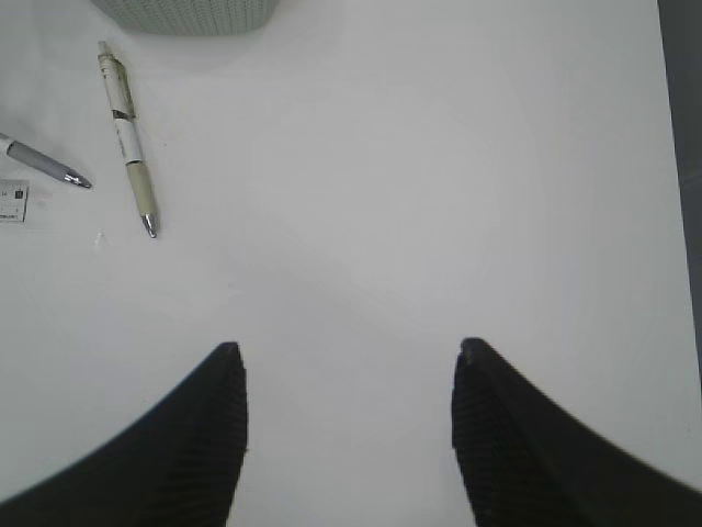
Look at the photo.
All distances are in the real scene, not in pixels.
the point at (163, 318) ↔ the point at (230, 109) distance = 16 centimetres.
the point at (256, 483) distance from lens = 38 centimetres.
the point at (230, 109) distance from lens = 41 centimetres.
the point at (600, 485) depth = 7 centimetres.
